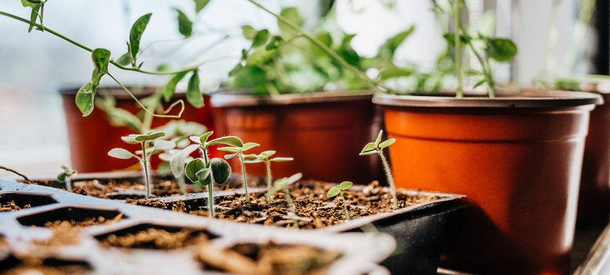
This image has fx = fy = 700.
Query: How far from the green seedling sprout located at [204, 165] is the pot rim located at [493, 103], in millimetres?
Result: It's about 158 mm.
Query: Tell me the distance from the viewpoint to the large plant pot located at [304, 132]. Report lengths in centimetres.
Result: Roughly 50.4 cm from the viewpoint.
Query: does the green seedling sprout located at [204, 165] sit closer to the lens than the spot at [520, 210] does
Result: yep
